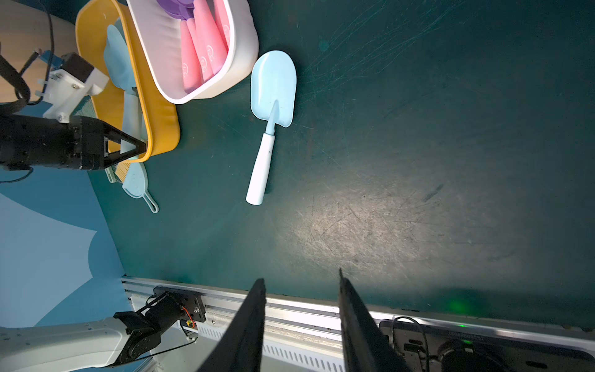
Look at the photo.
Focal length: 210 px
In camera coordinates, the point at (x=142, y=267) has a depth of 606 mm.
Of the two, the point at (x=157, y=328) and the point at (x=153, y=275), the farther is the point at (x=153, y=275).
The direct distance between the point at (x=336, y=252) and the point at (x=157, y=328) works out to 459 mm.
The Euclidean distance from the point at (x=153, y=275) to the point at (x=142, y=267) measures 54 mm.
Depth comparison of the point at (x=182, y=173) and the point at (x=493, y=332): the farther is the point at (x=182, y=173).
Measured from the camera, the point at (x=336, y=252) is 301 mm away.
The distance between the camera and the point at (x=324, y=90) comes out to 259 mm.
